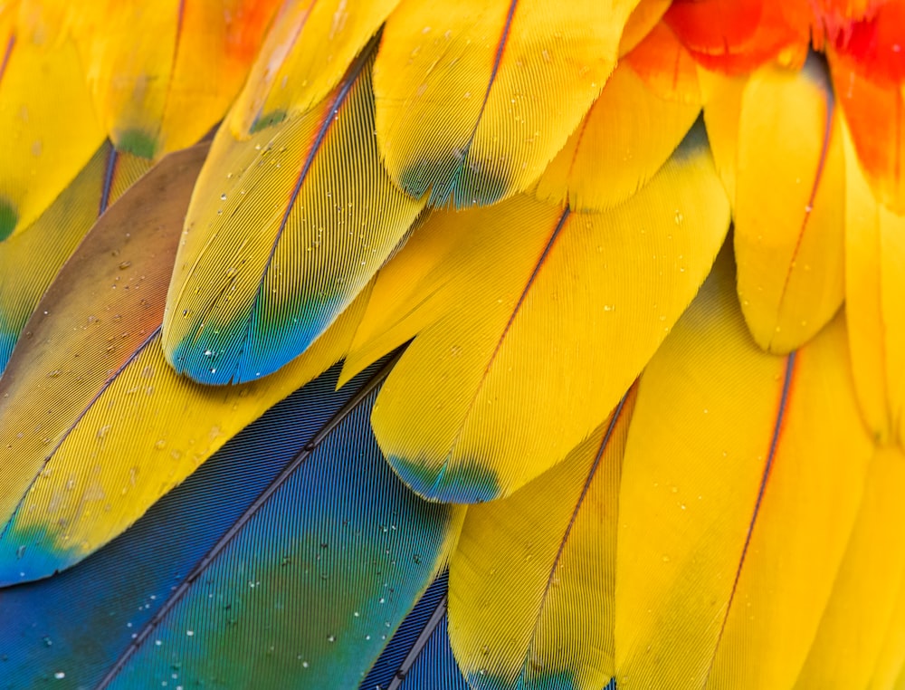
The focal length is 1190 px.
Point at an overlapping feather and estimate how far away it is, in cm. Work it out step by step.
Location: (531, 321)
Edges: (382, 445), (716, 177)
Size in the image = sqrt((716 - 382)**2 + (445 - 177)**2) = 428 px
Real size ~ 6.2 cm
Distance = focal length * real size / size in the image = 1190 * 6.2 / 428 = 17.2 cm
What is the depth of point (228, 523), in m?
0.170
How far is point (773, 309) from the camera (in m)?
0.177
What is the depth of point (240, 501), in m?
0.171
